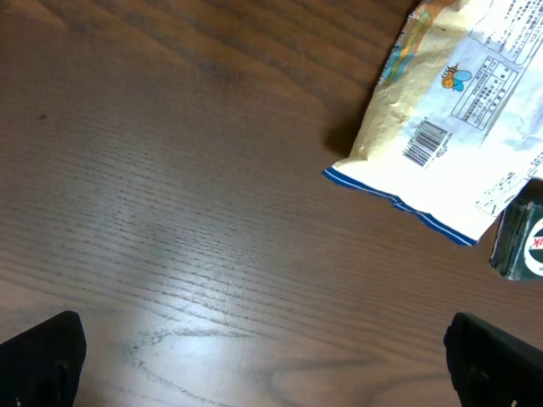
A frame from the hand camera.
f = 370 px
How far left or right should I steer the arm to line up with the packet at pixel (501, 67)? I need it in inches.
5.3 in right
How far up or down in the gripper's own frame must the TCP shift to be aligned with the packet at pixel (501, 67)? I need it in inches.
2.0 in up
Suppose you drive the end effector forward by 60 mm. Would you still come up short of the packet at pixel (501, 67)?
Yes
